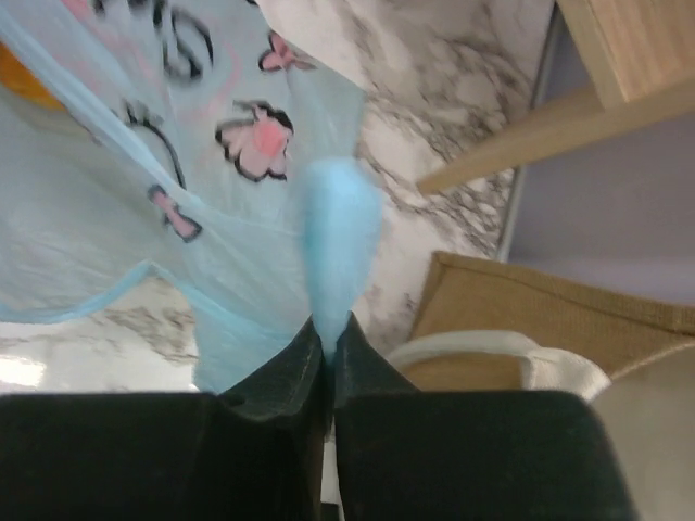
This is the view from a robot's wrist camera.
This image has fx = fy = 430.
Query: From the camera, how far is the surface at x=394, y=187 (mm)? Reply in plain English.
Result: From the lens, the surface at x=394, y=187 is about 412 mm away.
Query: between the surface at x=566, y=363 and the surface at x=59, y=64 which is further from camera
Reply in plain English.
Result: Of the surface at x=566, y=363 and the surface at x=59, y=64, the one farther from the camera is the surface at x=566, y=363.
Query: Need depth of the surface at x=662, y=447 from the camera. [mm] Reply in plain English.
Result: The surface at x=662, y=447 sits 314 mm from the camera.
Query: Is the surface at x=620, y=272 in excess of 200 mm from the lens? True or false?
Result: true
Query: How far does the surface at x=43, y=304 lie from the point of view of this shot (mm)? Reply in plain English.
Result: The distance between the lens and the surface at x=43, y=304 is 296 mm.
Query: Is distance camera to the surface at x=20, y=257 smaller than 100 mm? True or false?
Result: false
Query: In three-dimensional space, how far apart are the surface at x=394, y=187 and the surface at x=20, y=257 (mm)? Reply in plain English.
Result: The estimated distance from the surface at x=20, y=257 to the surface at x=394, y=187 is 306 mm.
